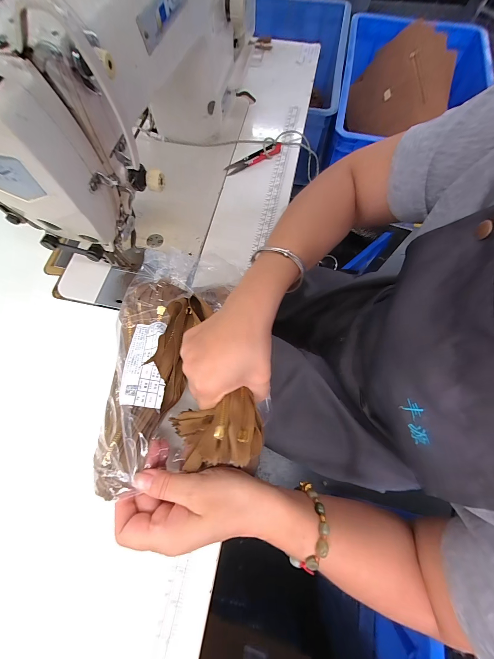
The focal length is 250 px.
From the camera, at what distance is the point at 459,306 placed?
0.20 metres

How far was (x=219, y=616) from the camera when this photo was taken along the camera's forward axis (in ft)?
1.88

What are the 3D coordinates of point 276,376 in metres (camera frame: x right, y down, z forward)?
(0.046, 0.072, 0.386)

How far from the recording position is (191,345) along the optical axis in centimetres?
24.5

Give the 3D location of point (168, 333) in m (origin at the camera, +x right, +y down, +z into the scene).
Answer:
(-0.091, 0.005, 0.295)

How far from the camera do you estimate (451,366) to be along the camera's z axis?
205 millimetres

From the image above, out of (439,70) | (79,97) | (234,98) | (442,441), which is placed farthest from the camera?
(439,70)

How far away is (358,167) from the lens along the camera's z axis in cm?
29.0

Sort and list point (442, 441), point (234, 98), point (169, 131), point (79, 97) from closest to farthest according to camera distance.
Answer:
point (79, 97), point (442, 441), point (169, 131), point (234, 98)

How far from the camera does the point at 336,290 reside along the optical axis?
504 mm

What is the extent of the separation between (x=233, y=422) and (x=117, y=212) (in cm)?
24.3

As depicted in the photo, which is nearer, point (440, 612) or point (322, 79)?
point (440, 612)

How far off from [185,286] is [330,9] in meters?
1.07

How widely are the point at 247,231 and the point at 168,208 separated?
13.2cm

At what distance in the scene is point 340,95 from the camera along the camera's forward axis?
0.59 metres

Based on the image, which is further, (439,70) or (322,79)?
(322,79)

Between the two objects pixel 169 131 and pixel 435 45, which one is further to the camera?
pixel 435 45

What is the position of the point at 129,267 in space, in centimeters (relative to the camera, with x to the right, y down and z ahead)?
(-16.6, -8.8, 35.6)

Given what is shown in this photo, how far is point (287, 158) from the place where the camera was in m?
0.43

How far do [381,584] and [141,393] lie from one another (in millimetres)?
287

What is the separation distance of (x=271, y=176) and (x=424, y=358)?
359 millimetres

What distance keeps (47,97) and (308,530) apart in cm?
38.7

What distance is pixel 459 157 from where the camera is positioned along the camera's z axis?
217 millimetres
